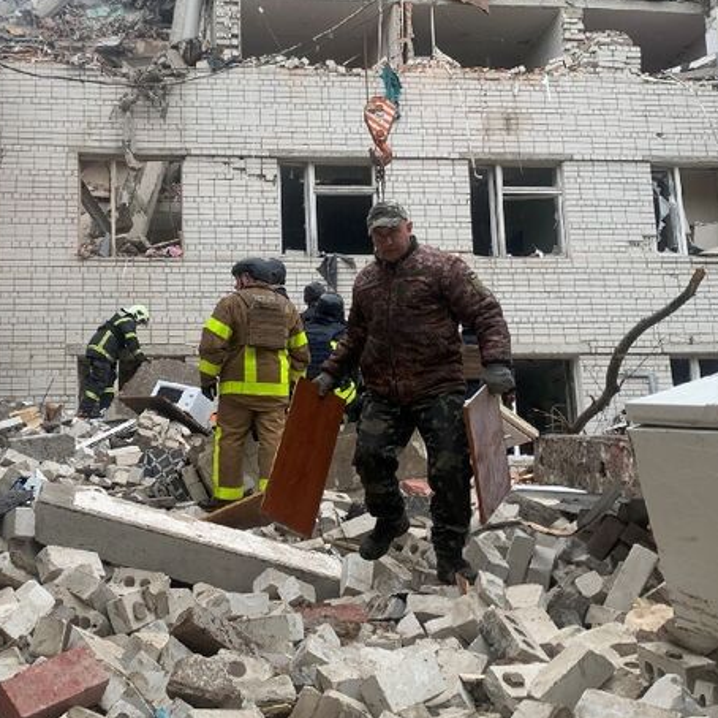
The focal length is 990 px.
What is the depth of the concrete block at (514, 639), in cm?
381.6
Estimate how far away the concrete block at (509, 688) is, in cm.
342.0
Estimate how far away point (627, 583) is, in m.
4.500
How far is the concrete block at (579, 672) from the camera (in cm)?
331.1
